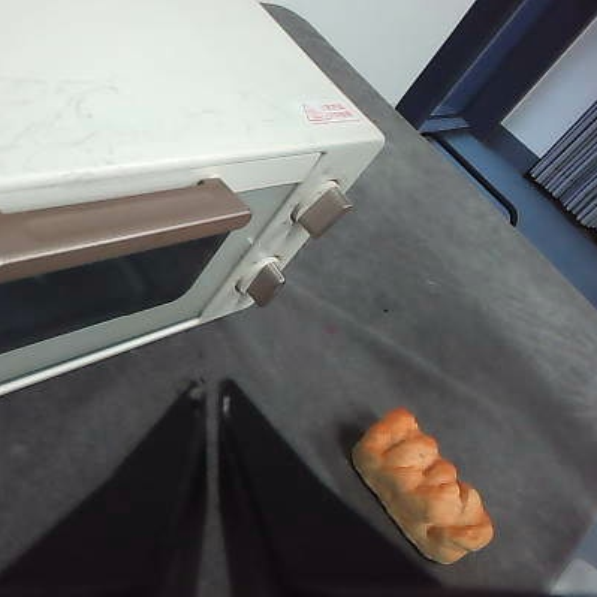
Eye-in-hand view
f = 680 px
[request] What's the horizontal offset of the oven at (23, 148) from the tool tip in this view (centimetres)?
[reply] 7 to the left
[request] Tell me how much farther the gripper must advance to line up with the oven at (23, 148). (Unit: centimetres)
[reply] 14
